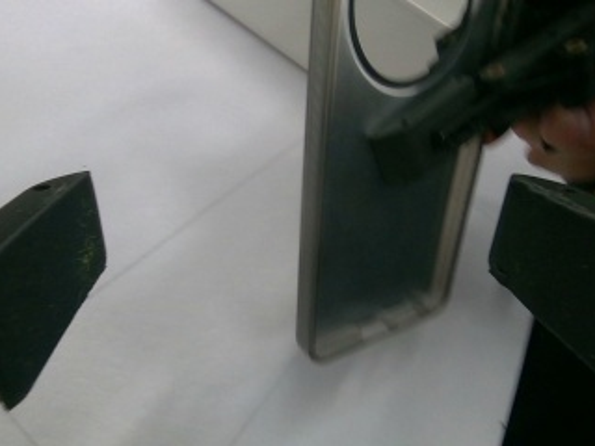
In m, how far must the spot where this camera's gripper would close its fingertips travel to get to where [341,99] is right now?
0.053

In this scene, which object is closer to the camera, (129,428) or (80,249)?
(80,249)

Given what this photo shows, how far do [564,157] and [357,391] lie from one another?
153 millimetres

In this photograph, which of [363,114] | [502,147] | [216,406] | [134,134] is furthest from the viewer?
[502,147]

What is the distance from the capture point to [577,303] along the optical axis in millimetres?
71

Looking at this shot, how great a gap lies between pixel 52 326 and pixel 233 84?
0.278 metres

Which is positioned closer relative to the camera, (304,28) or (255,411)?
(255,411)

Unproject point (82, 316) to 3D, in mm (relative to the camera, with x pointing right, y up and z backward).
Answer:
(-97, -43, -176)

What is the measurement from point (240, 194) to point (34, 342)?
0.192 meters

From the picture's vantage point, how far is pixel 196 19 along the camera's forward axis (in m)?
0.354

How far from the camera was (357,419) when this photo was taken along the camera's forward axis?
195mm

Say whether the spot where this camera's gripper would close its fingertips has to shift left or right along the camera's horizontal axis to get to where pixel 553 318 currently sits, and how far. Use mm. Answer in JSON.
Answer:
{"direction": "right", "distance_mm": 49}

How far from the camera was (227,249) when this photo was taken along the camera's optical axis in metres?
0.224

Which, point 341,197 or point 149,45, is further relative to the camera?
point 149,45

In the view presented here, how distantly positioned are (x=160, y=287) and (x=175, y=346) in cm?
3.1

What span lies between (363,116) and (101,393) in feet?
0.500

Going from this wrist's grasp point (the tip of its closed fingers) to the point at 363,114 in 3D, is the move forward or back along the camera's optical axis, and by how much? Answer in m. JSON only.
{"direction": "forward", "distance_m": 0.039}

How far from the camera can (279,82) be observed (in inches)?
13.31

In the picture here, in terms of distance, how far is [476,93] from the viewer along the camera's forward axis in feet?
0.505

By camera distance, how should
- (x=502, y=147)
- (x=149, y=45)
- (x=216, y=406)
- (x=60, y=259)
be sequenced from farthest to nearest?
(x=502, y=147), (x=149, y=45), (x=216, y=406), (x=60, y=259)

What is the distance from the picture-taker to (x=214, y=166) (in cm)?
25.8

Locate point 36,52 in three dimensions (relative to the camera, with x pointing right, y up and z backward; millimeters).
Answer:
(-178, 116, -262)

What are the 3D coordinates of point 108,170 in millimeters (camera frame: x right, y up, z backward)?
(-110, 31, -227)

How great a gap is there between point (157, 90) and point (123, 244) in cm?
13.2

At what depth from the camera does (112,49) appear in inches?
11.44

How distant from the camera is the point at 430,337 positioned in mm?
240

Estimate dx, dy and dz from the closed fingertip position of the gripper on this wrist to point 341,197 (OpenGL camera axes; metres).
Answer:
(0.019, 0.005, -0.048)
